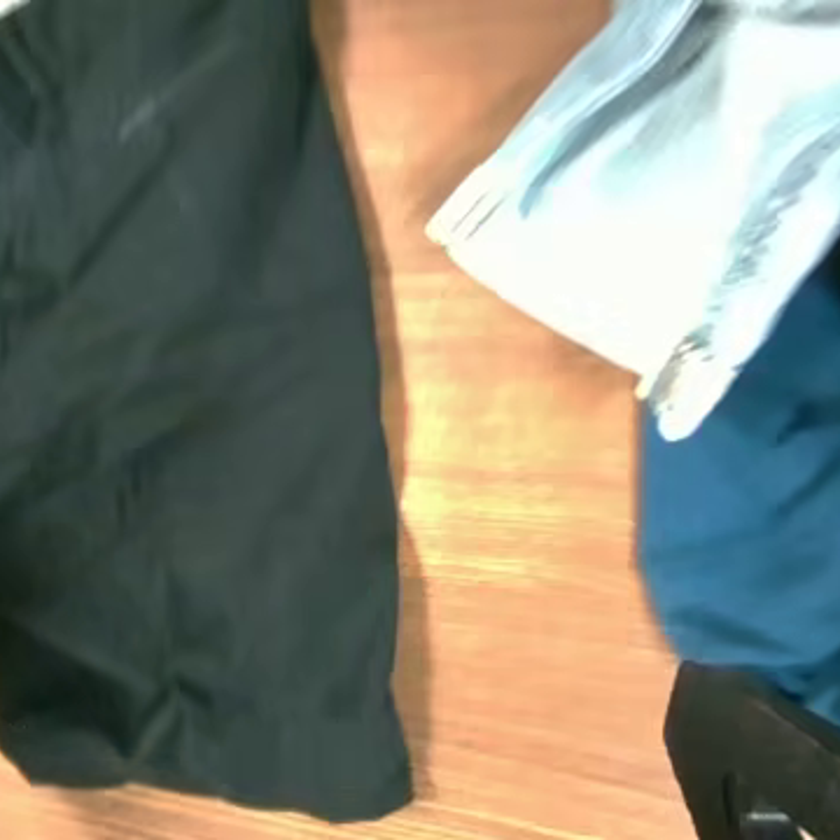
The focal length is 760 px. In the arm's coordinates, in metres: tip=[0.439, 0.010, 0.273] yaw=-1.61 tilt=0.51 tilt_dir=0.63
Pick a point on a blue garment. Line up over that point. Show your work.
Blue garment: pixel (820, 593)
Going straight down, the gripper lands at: (519, 470)
Offset right in the picture: about 0.121 m
Offset up in the picture: about -0.044 m
Picture right, in the arm's axes = (cos(yaw), sin(yaw)) = (cos(-1.61), sin(-1.61)) = (-0.039, -0.999)
Picture up, in the arm's axes = (-sin(yaw), cos(yaw)) = (0.999, -0.039)
Move = offset right * picture right + offset up * picture up = 0.121 * (-0.039, -0.999) + (-0.044) * (0.999, -0.039) = (-0.049, -0.119) m
Goal = tip + move = (0.439, 0.010) + (-0.049, -0.119) = (0.390, -0.109) m
Length of the move = sqrt((-0.049)^2 + (-0.119)^2) = 0.129 m
Lined up to begin with (within 0.02 m)? 0.129 >= 0.02, so no
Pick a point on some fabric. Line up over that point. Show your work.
Fabric: pixel (36, 386)
Going straight down, the gripper lands at: (519, 470)
Offset right in the picture: about -0.280 m
Offset up in the picture: about 0.039 m
Picture right, in the arm's axes = (cos(yaw), sin(yaw)) = (cos(-1.61), sin(-1.61)) = (-0.039, -0.999)
Picture up, in the arm's axes = (-sin(yaw), cos(yaw)) = (0.999, -0.039)
Move = offset right * picture right + offset up * picture up = -0.280 * (-0.039, -0.999) + 0.039 * (0.999, -0.039) = (0.050, 0.278) m
Goal = tip + move = (0.439, 0.010) + (0.050, 0.278) = (0.489, 0.288) m
Length of the move = sqrt(0.050^2 + 0.278^2) = 0.282 m
Lined up to begin with (within 0.02 m)? 0.282 >= 0.02, so no
